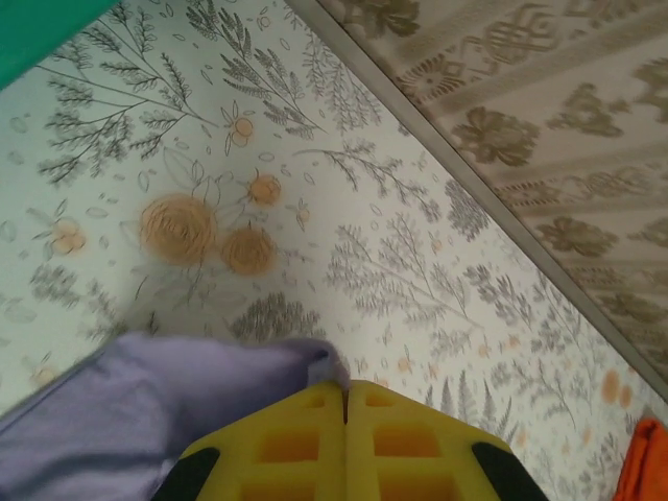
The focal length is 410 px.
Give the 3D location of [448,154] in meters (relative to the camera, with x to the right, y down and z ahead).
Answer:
(0.091, -0.079, 0.332)

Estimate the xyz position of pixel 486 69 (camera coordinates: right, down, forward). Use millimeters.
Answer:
(100, -121, 269)

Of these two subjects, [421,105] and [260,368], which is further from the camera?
[421,105]

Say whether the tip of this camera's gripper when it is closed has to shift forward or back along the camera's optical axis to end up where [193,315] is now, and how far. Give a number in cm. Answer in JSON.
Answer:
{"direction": "forward", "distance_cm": 13.4}

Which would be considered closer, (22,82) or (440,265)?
(22,82)

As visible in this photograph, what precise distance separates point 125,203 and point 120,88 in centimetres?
5.9

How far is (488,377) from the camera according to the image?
35.7 centimetres

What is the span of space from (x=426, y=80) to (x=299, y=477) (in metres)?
0.302

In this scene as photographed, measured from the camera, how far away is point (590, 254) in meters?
0.395

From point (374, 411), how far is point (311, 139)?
0.217 meters

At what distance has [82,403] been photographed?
0.650 ft

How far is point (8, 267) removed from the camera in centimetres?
18.5

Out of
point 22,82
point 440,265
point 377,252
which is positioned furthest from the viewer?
point 440,265

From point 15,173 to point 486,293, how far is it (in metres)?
0.333

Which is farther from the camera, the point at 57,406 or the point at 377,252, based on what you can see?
the point at 377,252

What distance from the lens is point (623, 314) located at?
1.533ft

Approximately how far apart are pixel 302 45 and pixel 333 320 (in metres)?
0.181

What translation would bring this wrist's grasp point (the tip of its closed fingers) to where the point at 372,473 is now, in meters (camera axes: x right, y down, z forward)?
(0.003, -0.002, -0.036)

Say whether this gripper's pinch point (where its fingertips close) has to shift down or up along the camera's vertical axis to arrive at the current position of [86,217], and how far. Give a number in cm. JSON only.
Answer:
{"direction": "up", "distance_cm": 5.1}

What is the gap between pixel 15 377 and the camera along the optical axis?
7.38 inches

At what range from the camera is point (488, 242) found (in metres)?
0.353

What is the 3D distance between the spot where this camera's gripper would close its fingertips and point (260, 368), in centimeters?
12.1

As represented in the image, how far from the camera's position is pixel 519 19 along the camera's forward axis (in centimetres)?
23.0

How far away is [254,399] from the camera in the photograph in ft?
0.681

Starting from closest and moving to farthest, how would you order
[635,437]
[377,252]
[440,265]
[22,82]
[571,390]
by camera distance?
[22,82], [377,252], [440,265], [571,390], [635,437]

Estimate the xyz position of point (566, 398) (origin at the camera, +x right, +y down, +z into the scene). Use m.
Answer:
(0.238, 0.153, 0.420)

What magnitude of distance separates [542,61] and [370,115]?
0.366 ft
